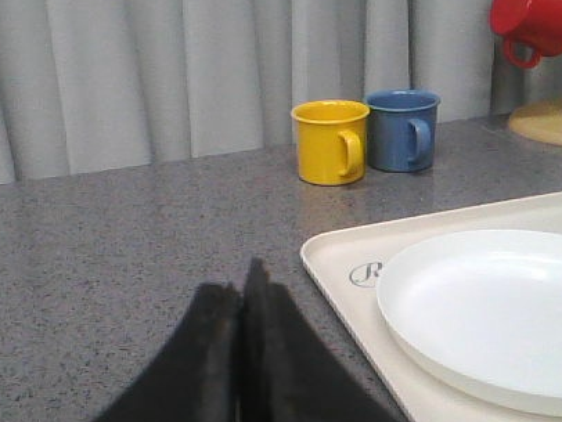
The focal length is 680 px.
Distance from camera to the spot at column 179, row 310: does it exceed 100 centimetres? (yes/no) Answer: No
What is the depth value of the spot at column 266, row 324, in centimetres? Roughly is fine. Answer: 10 centimetres
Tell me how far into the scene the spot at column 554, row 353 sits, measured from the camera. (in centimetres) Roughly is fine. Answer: 41 centimetres
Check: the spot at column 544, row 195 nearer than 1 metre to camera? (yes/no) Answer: Yes
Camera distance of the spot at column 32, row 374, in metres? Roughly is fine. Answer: 0.41 metres
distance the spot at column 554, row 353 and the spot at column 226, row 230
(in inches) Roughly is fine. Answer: 11 inches
